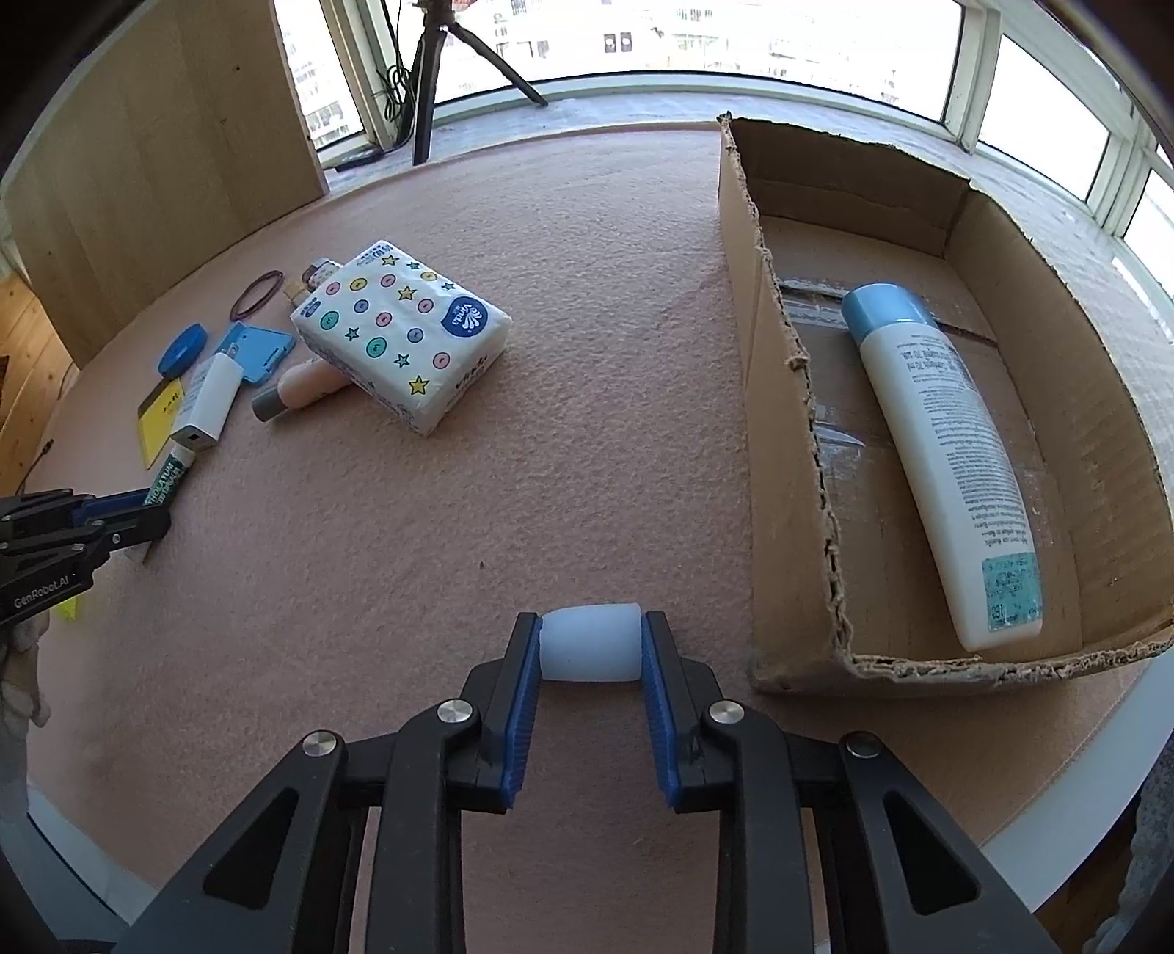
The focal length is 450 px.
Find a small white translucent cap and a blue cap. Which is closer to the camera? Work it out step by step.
Small white translucent cap: at (585, 643), depth ≈ 11.6 cm
Blue cap: at (870, 306), depth ≈ 14.0 cm
Depths: 11.6 < 14.0
Answer: small white translucent cap
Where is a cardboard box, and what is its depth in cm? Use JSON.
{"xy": [821, 216], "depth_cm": 19.8}
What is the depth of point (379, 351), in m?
0.142
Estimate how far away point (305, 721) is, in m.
0.121
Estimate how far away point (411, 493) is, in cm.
15.5
